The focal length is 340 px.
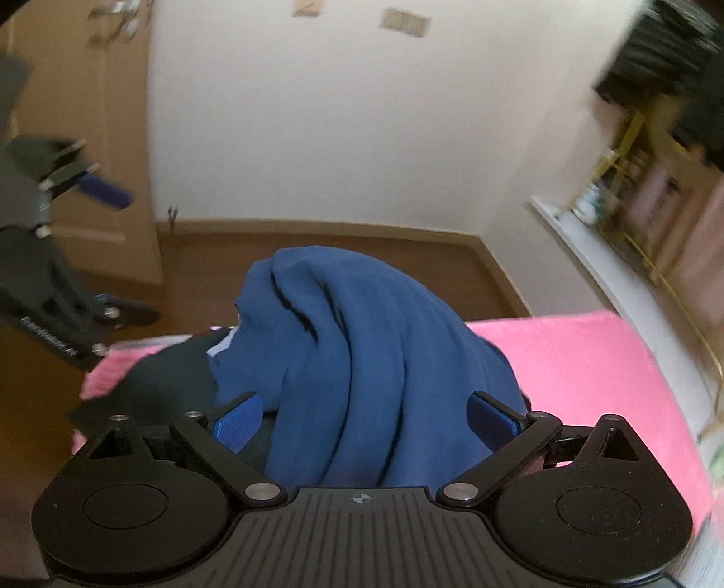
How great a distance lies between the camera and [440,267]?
171.0 cm

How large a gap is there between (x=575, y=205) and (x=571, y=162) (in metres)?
0.25

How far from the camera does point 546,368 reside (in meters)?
0.63

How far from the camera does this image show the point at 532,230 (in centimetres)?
148.5

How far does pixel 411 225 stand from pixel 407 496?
5.831ft

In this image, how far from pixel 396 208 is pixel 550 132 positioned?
883mm

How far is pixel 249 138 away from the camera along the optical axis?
1222mm

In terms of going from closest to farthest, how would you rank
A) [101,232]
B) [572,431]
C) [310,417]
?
[572,431] < [310,417] < [101,232]

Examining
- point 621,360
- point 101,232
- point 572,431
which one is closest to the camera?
point 572,431

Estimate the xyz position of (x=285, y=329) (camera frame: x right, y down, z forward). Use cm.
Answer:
(-8.5, 1.6, 35.0)

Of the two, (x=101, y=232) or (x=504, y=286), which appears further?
(x=504, y=286)

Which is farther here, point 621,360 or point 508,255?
point 508,255

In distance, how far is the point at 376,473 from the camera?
0.30 meters

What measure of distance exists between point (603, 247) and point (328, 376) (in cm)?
151.8

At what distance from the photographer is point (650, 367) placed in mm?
738

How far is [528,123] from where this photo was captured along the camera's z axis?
52.04 inches

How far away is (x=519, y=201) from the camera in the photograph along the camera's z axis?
153.5cm

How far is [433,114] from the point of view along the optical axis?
1.28 meters

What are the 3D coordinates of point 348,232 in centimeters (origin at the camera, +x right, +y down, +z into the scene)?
(-9.1, -41.4, 169.2)

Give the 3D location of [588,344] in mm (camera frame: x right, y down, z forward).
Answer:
(561, 77, 720)

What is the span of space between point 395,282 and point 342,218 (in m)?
1.36

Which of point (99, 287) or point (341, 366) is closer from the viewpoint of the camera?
point (341, 366)

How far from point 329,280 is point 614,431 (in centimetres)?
29.8
